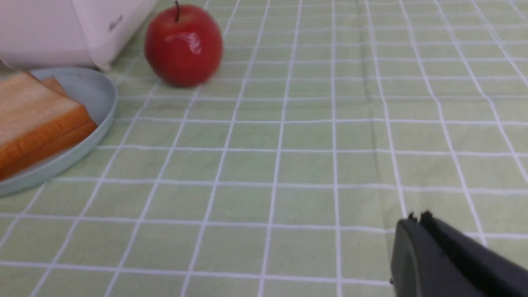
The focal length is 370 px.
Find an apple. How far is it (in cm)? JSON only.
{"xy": [183, 45], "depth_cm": 36.4}
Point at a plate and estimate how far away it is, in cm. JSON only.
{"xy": [97, 103], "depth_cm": 38.9}
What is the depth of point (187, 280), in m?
0.24
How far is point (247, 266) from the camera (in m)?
0.24
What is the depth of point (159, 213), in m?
0.28
